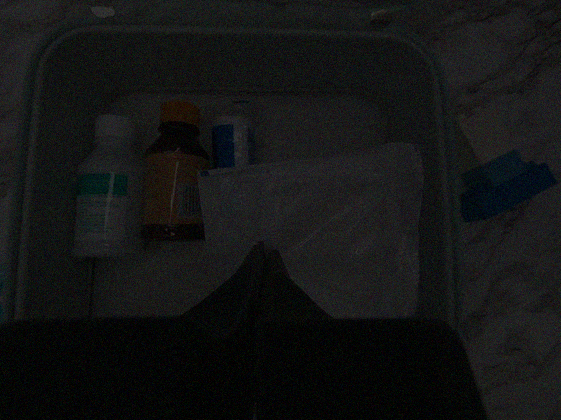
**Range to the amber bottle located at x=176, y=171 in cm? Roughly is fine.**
Roughly 23 cm.

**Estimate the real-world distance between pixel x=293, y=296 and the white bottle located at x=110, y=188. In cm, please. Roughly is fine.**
Roughly 18 cm.

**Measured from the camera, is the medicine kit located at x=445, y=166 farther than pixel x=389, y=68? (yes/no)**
No.

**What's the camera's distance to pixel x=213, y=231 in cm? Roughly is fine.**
Roughly 16 cm.

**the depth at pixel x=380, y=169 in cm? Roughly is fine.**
Roughly 16 cm.

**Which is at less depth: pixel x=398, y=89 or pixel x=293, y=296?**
Pixel x=293, y=296.

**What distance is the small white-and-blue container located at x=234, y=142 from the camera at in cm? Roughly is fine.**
Roughly 25 cm.

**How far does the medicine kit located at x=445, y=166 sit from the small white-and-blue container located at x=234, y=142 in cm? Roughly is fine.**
Roughly 14 cm.

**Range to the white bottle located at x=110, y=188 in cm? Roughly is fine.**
Roughly 23 cm.

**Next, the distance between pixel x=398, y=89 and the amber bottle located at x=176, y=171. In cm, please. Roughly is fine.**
Roughly 17 cm.

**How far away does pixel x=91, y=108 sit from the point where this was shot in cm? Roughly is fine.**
Roughly 25 cm.

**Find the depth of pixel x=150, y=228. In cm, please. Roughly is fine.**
Roughly 23 cm.

